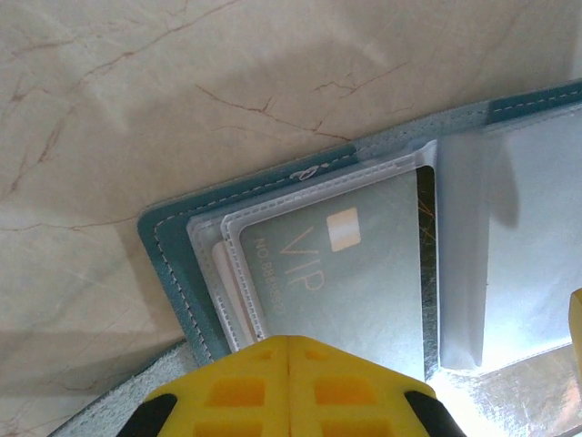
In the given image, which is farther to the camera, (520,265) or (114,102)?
(520,265)

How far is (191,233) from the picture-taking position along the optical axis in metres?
0.084

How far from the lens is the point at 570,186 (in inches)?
4.02

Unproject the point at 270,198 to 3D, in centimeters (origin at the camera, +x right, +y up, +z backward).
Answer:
(-0.4, 0.5, -8.6)

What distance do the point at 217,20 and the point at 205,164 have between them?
0.031 m

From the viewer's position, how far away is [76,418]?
0.326ft

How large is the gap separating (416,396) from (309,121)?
0.212ft

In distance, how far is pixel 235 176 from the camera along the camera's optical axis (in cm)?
8.9

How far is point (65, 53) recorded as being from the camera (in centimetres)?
6.8

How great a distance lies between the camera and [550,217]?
105 millimetres

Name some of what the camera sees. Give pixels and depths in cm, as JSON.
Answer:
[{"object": "pale strip", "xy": [229, 289], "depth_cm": 9.0}, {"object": "grey card", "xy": [346, 273], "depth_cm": 9.9}]

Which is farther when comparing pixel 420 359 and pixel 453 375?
pixel 453 375

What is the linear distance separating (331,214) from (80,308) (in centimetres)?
6.7

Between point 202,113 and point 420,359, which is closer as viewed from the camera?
point 202,113

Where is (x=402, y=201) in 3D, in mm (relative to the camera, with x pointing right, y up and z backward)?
(31, 5, -96)

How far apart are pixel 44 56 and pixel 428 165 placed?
91mm

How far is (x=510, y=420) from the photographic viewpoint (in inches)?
7.58

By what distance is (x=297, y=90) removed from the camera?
86 millimetres
